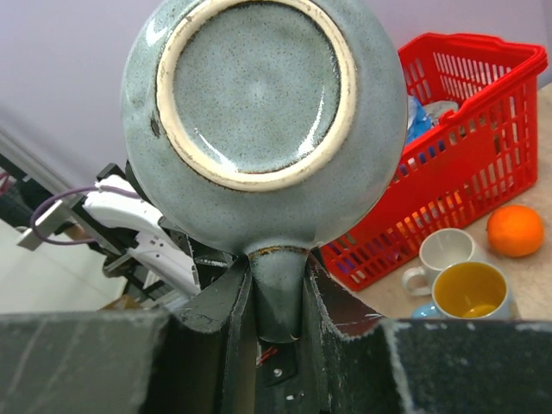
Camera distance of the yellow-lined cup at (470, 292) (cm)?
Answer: 45.8 centimetres.
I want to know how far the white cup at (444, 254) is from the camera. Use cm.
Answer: 52.6 centimetres.
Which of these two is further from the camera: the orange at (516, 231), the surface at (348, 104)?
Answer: The orange at (516, 231).
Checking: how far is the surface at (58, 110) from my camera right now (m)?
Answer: 0.679 metres.
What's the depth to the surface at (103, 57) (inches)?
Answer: 25.0 inches.
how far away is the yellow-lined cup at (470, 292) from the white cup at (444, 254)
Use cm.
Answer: 8.2 centimetres.
